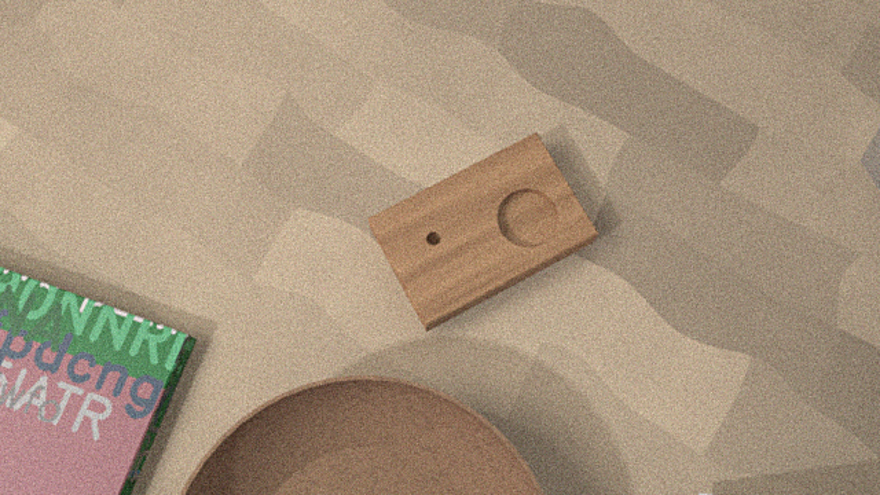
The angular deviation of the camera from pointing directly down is 15°.
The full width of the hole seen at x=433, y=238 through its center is 0.5 cm.
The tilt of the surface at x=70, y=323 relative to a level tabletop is 0°.
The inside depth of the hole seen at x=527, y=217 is 0.4 cm.
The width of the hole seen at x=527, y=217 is 2.0 cm.
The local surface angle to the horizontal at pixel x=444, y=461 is 36°.
